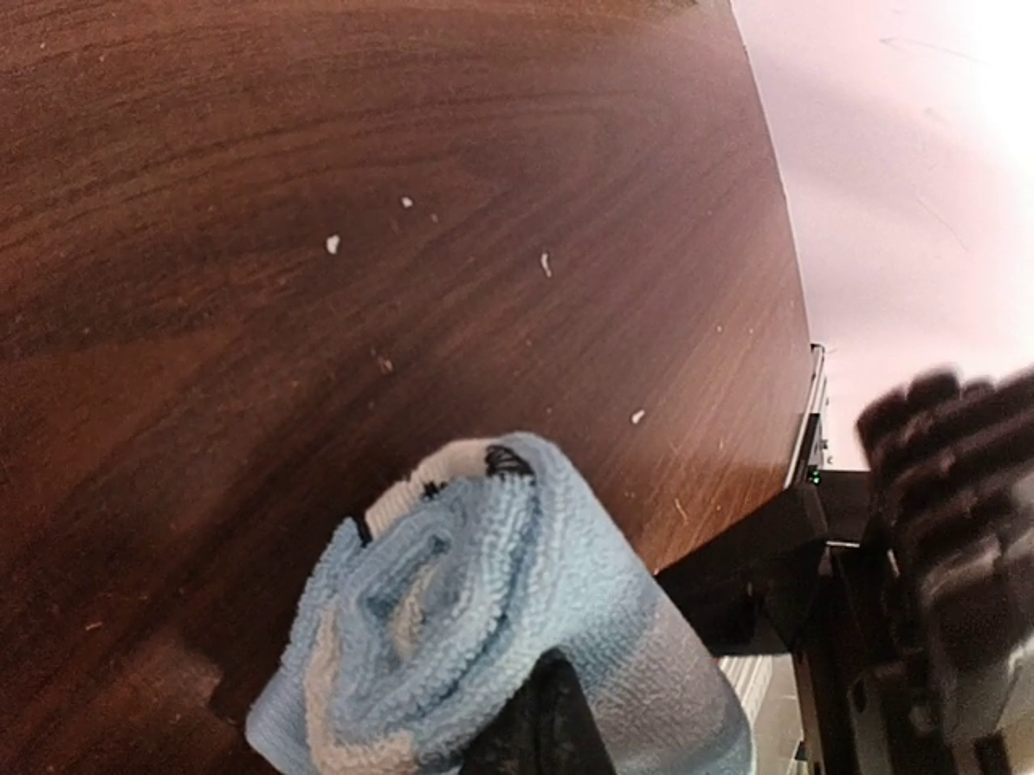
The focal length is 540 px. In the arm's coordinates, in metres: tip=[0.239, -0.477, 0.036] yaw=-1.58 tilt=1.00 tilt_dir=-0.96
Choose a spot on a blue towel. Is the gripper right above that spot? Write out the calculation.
Blue towel: at (496, 564)
Where the gripper would land: (429, 646)
Gap right in the picture ≈ -0.016 m, after correcting for the viewing angle (in raw pixels, the point is right of the landing spot)
Gap up in the picture ≈ 0.028 m
Picture right, in the arm's axes = (cos(yaw), sin(yaw)) = (cos(-1.58), sin(-1.58)) = (-0.009, -1.000)
Picture up, in the arm's axes = (-sin(yaw), cos(yaw)) = (1.000, -0.009)
Move = gap right · picture right + gap up · picture up = -0.016 · (-0.009, -1.000) + 0.028 · (1.000, -0.009) = (0.028, 0.016) m
New position = tip + move = (0.239, -0.477) + (0.028, 0.016) = (0.267, -0.461) m
Length of the move = √(0.028² + 0.016²) = 0.032 m
Lined up (within 0.02 m)? 0.032 ≥ 0.02, so no
